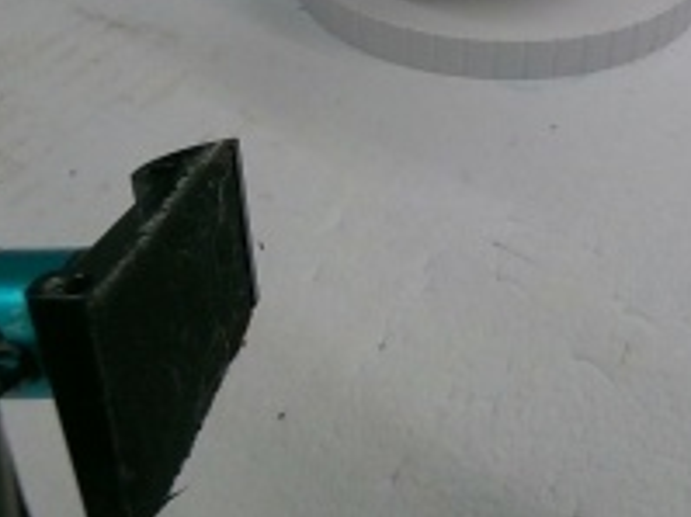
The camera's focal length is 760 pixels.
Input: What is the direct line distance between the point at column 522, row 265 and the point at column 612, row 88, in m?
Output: 0.086 m
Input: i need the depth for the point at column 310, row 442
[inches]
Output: 6.6 in
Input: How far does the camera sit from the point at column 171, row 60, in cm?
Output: 26.9 cm
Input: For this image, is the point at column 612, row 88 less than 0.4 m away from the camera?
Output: Yes
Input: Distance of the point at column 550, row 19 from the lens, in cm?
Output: 24.6 cm
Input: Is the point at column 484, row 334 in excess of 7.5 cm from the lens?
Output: Yes
